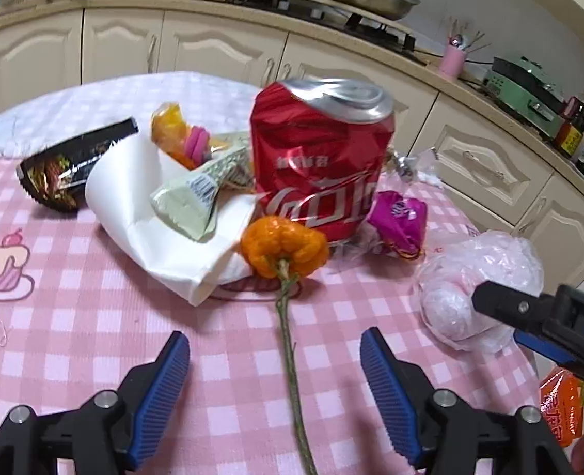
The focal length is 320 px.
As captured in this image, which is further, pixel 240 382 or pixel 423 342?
pixel 423 342

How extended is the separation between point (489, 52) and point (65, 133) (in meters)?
1.401

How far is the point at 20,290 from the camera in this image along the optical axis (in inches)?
4.62

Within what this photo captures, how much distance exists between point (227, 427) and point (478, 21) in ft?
4.744

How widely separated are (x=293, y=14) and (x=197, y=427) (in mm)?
935

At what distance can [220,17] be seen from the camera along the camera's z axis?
0.717 metres

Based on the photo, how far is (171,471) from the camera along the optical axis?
89mm

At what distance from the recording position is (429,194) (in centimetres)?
30.7

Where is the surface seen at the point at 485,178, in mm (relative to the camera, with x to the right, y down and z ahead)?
(539, -169, 760)

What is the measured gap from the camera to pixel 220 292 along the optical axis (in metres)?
0.157

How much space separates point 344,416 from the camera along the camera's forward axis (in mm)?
125

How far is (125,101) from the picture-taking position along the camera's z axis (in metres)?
0.286

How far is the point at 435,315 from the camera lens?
0.170 m

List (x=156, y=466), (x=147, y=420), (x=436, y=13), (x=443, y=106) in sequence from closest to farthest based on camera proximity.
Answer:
(x=147, y=420), (x=156, y=466), (x=443, y=106), (x=436, y=13)

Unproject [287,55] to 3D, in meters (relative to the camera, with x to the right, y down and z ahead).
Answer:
(-0.006, -0.483, 0.744)

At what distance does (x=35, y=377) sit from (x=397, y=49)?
1031 millimetres

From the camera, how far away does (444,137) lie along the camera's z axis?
741mm

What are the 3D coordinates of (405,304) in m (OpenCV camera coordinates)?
(0.071, 0.041, 0.186)

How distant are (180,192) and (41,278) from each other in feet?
0.293

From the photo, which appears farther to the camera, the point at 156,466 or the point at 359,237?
the point at 359,237

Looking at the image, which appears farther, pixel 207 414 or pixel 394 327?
pixel 394 327

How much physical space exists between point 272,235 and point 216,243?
28 millimetres

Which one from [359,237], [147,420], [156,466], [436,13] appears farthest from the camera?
[436,13]
